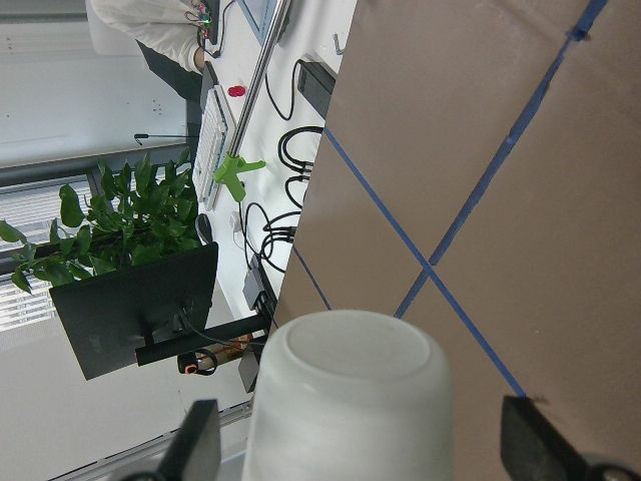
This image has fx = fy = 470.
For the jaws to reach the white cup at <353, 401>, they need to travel zero centimetres to the left, two centimetres up and three centimetres back.
